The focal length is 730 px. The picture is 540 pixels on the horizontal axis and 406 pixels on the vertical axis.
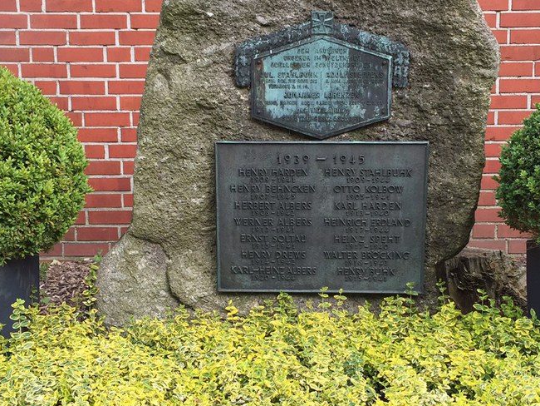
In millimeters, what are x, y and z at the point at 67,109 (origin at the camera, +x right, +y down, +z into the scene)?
(-1446, -667, 5288)

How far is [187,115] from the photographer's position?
145 inches

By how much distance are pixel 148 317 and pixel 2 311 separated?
2.28ft

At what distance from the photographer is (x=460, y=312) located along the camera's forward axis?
383 centimetres

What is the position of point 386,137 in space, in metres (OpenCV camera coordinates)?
(0.59, -0.33, 3.72)

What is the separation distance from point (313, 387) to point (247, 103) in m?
1.50

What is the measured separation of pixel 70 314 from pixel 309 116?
1564 millimetres

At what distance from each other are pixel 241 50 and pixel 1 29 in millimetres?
2377

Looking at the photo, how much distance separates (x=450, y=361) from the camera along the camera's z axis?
317 centimetres

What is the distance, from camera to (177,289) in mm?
3784

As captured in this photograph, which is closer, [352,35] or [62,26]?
[352,35]

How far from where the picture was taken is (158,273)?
3.79 meters

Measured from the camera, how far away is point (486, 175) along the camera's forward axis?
5.32 metres

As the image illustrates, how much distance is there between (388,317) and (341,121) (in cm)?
100

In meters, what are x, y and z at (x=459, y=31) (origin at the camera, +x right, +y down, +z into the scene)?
(0.92, -0.83, 3.56)

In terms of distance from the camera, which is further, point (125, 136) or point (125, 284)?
point (125, 136)

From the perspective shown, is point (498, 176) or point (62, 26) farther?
point (62, 26)

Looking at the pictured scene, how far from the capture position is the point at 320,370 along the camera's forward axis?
9.66ft

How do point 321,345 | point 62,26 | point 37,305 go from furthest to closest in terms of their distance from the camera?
point 62,26, point 37,305, point 321,345

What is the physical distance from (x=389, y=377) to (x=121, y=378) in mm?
1074

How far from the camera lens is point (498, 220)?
5.35 meters

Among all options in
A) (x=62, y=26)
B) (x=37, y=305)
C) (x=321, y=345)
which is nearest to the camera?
(x=321, y=345)

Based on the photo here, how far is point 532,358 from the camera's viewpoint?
3111mm
